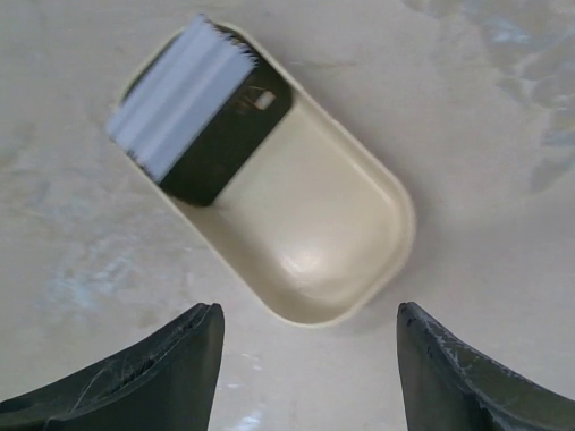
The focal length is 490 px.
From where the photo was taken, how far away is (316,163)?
0.31 metres

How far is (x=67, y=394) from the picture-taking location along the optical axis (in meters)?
0.08

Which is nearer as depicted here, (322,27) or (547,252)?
(547,252)

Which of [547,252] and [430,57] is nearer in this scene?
[547,252]

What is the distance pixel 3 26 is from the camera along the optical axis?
37.5 centimetres

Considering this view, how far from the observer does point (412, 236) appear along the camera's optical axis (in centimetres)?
28.0

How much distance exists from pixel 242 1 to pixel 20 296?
0.26 metres

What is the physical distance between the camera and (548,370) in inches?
10.69

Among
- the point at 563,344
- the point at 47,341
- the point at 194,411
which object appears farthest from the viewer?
the point at 47,341

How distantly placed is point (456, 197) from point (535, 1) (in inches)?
5.07

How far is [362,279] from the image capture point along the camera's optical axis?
30.0 centimetres

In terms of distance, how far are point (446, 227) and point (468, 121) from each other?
0.07m

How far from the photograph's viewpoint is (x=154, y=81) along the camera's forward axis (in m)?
0.28

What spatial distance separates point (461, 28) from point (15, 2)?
1.033ft

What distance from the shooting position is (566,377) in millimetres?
269

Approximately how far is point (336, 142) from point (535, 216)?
0.13 m

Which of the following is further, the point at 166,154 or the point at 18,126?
the point at 18,126

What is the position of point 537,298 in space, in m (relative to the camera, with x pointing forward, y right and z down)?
(0.275, 0.149, 0.050)

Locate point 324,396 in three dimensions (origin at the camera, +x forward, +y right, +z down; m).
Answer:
(0.303, 0.024, 0.114)

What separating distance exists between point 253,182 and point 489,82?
0.16m

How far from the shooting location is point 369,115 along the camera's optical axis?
0.31 m

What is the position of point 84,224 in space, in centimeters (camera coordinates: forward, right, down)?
(35.0, -13.9, 0.6)

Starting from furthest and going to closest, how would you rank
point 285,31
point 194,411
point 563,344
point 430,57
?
point 285,31
point 430,57
point 563,344
point 194,411
